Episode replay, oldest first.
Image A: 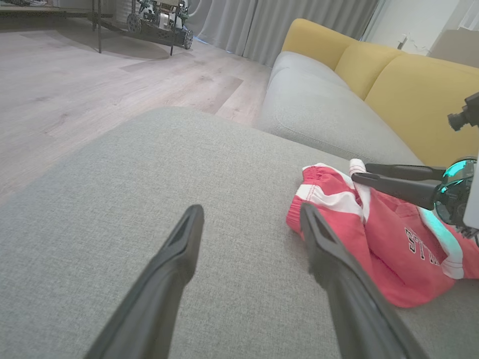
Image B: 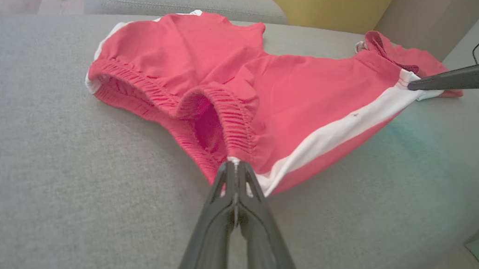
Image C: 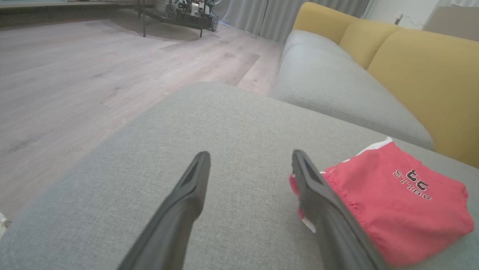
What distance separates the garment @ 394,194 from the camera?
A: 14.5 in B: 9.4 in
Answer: B
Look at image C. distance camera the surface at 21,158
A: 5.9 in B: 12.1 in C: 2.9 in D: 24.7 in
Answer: D
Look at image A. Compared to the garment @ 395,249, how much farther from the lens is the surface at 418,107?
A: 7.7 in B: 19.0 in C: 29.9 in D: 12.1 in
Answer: C
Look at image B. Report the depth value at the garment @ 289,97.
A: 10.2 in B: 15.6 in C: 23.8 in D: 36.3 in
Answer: A
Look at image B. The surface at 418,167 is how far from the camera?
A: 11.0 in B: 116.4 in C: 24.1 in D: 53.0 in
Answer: A
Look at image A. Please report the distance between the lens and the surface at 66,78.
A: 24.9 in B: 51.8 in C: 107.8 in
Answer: B
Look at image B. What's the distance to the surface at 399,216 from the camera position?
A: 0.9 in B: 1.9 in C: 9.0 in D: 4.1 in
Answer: C
